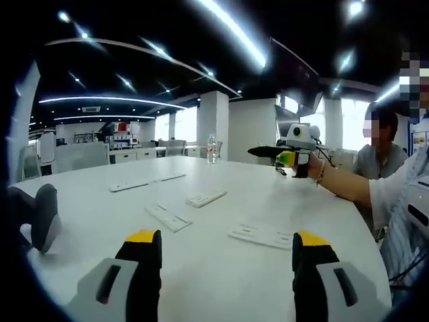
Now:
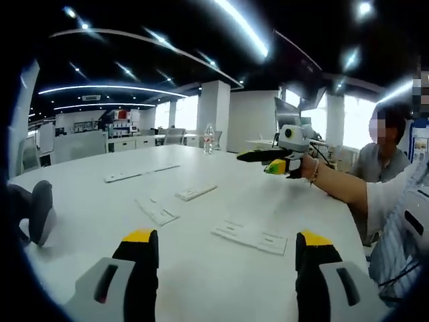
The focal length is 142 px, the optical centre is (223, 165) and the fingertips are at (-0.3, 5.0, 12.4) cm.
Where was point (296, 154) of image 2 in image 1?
[304, 151]
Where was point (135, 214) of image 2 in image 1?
[145, 222]
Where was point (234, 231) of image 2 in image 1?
[250, 233]
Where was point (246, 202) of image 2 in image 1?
[258, 206]
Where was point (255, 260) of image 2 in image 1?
[272, 259]
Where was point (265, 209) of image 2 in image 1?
[277, 211]
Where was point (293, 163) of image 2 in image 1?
[302, 157]
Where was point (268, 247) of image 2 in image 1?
[285, 245]
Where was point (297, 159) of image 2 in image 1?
[305, 153]
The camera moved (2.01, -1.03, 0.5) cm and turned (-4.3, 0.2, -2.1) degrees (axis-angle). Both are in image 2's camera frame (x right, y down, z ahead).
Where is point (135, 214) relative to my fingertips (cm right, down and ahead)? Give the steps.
Same point in image 1: (145, 222)
Lens distortion: too large to triangulate
Depth by eye ≈ 20.5 cm
Right of the camera ≈ -15.6 cm
Down from the camera ≈ 8.7 cm
From the fingertips = (right, down, depth) − fingertips = (-15.6, 8.7, 20.5) − (-0.3, 5.0, 12.4) = (-15.3, 3.7, 8.1) cm
Between the fingers? no
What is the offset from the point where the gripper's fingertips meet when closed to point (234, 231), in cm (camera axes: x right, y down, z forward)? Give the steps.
Same point in image 1: (250, 233)
Lens distortion: too large to triangulate
Depth by eye ≈ 19.4 cm
Right of the camera ≈ 1.6 cm
Down from the camera ≈ 9.8 cm
From the fingertips = (right, down, depth) − fingertips = (1.6, 9.8, 19.4) − (-0.3, 5.0, 12.4) = (1.9, 4.8, 7.0) cm
Between the fingers? no
